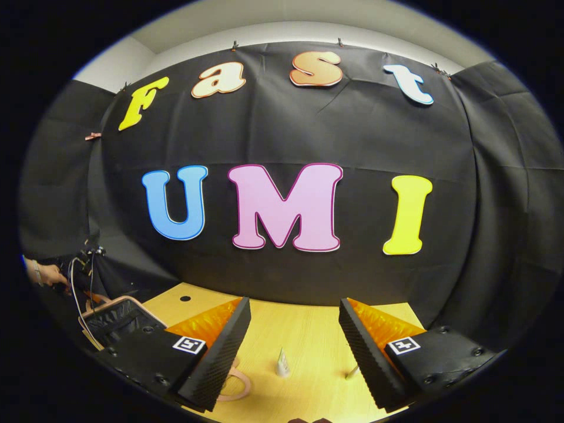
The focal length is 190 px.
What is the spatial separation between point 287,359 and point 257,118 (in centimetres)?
88.0

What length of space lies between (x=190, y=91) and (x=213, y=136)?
32.2 centimetres

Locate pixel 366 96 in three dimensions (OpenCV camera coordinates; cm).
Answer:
(28.4, -46.1, 49.4)

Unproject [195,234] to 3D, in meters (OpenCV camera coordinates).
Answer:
(-0.337, 0.097, 0.672)

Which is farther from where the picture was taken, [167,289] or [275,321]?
[167,289]

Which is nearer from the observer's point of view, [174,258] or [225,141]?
[225,141]

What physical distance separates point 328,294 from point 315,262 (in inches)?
6.94

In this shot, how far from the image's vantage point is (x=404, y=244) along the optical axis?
0.548 meters

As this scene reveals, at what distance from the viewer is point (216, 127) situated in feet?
1.939

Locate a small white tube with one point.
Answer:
(282, 364)

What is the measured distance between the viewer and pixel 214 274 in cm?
72.9

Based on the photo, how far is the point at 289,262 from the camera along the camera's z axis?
0.633 metres

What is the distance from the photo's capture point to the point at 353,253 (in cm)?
58.5

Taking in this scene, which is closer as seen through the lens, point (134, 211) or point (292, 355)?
point (292, 355)

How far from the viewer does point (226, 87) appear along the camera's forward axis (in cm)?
56.5

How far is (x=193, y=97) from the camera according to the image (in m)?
0.587

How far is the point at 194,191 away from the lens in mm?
636

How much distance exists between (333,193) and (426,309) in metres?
0.788
